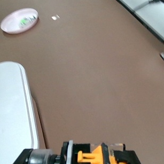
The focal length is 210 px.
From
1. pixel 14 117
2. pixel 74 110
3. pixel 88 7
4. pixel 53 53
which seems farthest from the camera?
pixel 88 7

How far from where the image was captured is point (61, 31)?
87.9cm

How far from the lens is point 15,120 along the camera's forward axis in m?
0.427

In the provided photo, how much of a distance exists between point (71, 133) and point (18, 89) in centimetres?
17.7

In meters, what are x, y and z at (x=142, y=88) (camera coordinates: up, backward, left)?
(-0.018, -0.583, -0.173)

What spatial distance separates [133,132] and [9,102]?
0.983 feet

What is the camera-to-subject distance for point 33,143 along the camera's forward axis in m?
0.383

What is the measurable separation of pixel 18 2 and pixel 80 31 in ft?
1.760

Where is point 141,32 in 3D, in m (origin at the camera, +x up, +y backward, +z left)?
(0.180, -0.746, -0.220)

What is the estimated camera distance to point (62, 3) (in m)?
1.048

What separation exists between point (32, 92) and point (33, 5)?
61.4 cm

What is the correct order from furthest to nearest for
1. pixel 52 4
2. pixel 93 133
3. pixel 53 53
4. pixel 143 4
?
pixel 52 4 → pixel 143 4 → pixel 53 53 → pixel 93 133

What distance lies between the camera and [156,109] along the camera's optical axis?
52.7 cm

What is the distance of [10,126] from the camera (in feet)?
1.380

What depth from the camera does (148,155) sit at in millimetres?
457

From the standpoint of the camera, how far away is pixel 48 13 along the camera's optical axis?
3.324 feet

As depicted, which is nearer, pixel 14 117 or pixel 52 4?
pixel 14 117

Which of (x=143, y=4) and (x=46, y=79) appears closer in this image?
(x=46, y=79)

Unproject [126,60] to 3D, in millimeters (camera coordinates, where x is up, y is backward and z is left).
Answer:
(70, -673, -146)

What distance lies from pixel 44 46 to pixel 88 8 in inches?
11.34

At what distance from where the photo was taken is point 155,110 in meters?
0.528

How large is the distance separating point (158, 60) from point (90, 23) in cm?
35.4
